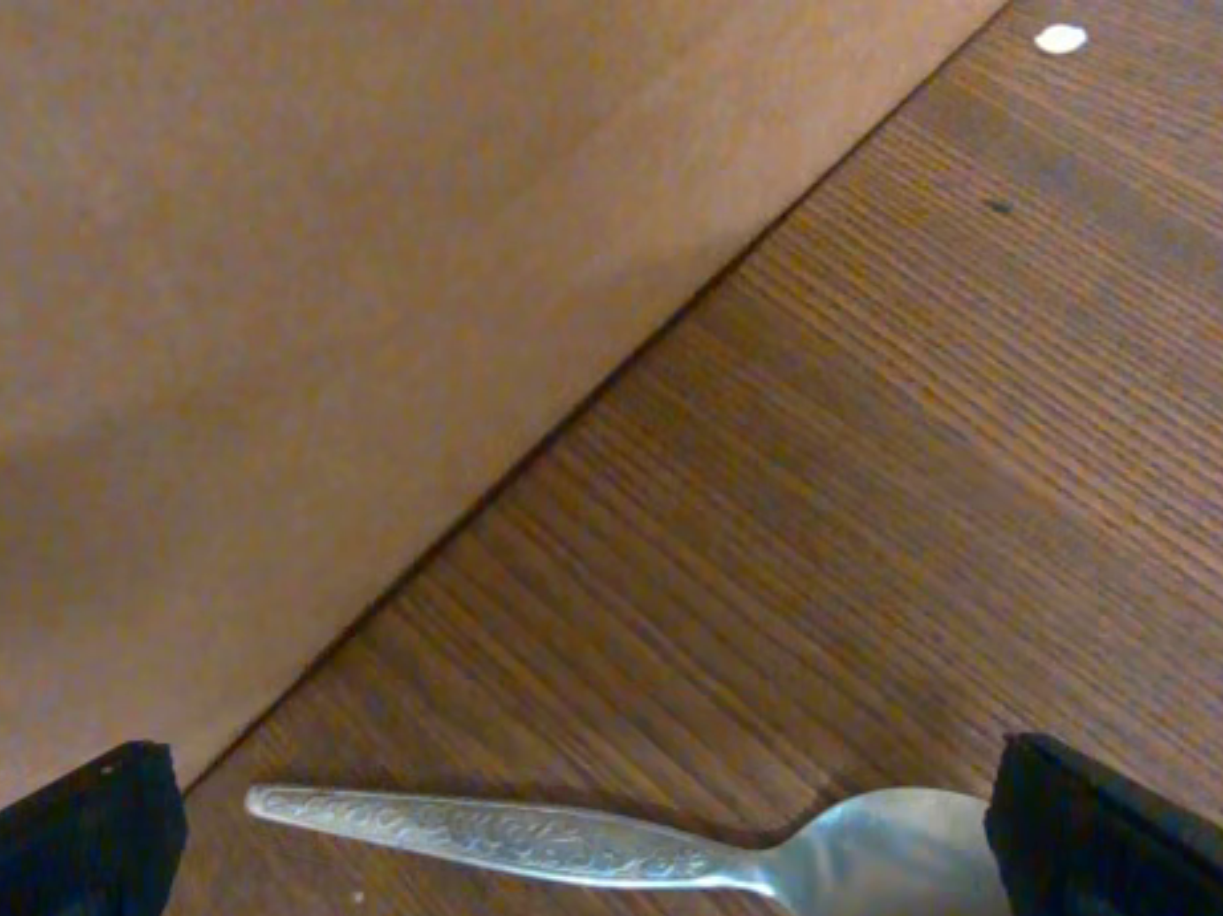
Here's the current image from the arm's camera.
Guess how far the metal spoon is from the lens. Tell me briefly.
From where the picture was taken, the metal spoon is about 136 millimetres away.
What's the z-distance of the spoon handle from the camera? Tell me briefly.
The distance from the camera to the spoon handle is 143 millimetres.
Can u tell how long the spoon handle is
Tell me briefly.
In the real world, the longest dimension of the spoon handle is about 88 millimetres.
